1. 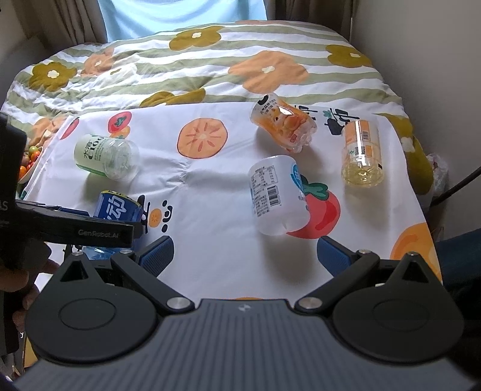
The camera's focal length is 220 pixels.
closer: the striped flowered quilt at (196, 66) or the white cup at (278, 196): The white cup
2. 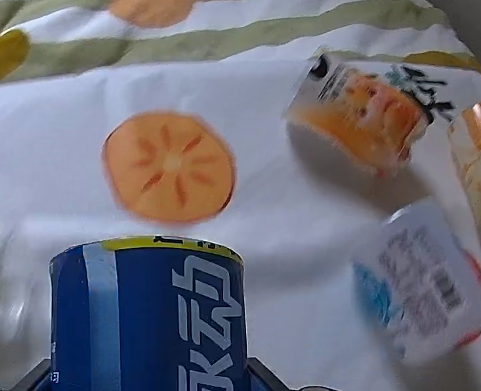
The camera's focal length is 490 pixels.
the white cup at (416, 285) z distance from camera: 241 mm
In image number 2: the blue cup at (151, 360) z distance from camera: 113 mm
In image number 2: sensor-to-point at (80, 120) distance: 311 mm
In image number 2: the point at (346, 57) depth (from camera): 599 mm
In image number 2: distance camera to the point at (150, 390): 110 mm
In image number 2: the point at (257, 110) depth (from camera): 349 mm
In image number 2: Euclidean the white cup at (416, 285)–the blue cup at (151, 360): 172 mm
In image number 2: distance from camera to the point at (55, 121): 307 mm
